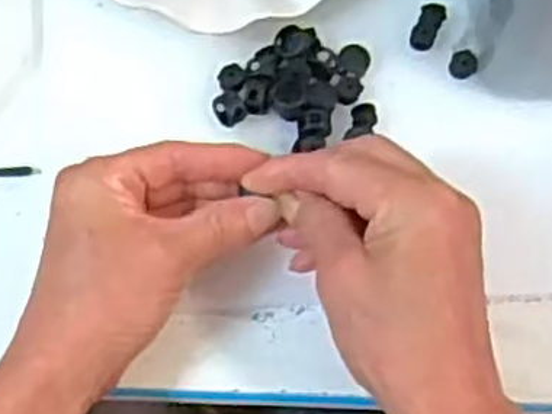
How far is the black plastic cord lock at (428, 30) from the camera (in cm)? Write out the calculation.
Opposite edges: (438, 3), (416, 51)
Real span ≈ 2.8 cm
Apparent span = √((438 − 416)² + (51 − 3)²) = 53 px
Focal length ≈ 930 px
Distance = focal length × real span / apparent span = 930 × 2.8 / 53 = 49.1 cm
